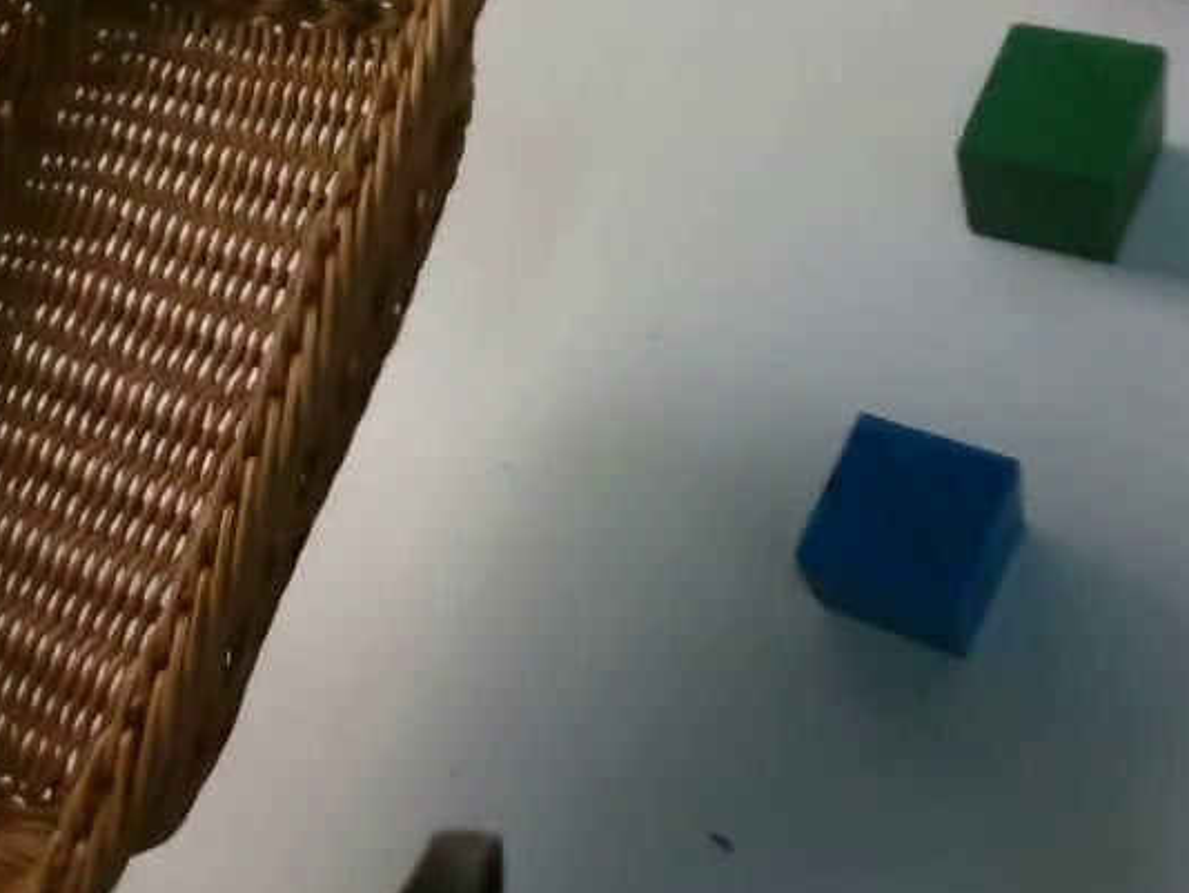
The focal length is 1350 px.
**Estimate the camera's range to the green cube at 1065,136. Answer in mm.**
Depth: 426 mm.

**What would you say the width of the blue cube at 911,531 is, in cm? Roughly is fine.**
6 cm, roughly.

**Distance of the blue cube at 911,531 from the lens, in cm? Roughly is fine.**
Approximately 40 cm.

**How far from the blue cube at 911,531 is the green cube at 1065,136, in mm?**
Roughly 138 mm in a straight line.

